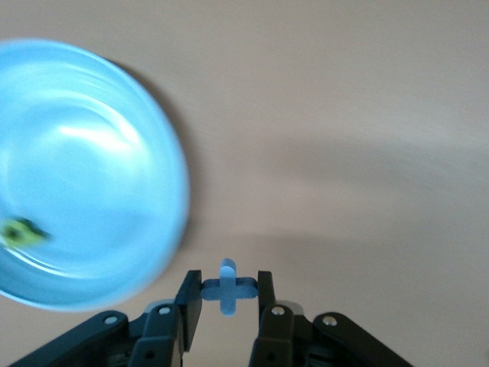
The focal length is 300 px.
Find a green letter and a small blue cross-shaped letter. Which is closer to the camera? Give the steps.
Green letter: pixel (19, 232), depth ≈ 24.1 cm
Small blue cross-shaped letter: pixel (228, 277), depth ≈ 14.9 cm
Comparison: 14.9 < 24.1
Answer: small blue cross-shaped letter
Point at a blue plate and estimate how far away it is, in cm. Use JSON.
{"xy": [85, 167], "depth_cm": 23.6}
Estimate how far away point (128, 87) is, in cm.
20.8
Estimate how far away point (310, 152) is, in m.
0.23
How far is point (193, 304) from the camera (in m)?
0.14
